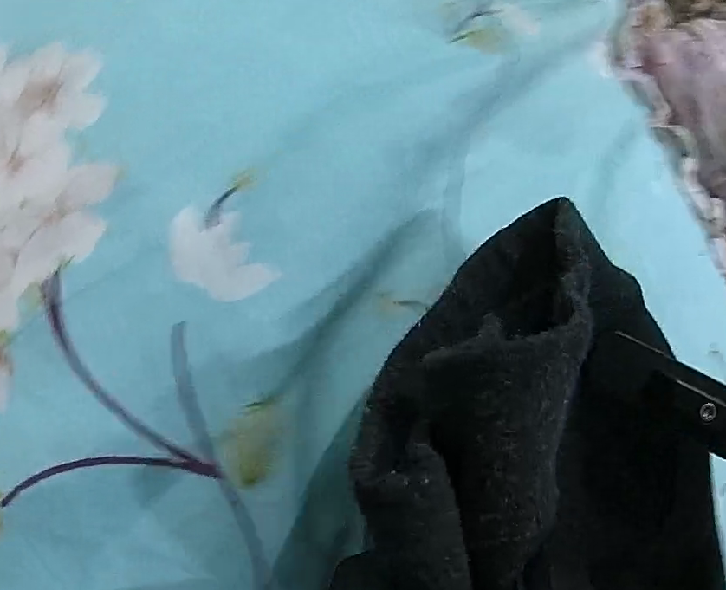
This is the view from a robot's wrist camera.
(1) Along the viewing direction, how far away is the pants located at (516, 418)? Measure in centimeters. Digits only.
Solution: 8.5
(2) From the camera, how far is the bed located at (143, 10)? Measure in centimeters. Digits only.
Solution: 11.2
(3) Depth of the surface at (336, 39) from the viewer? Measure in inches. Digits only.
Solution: 6.0
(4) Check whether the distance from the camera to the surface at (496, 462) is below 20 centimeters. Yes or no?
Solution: Yes.
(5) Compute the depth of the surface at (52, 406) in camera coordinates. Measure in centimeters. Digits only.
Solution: 8.7
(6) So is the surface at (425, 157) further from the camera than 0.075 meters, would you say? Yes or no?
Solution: Yes.
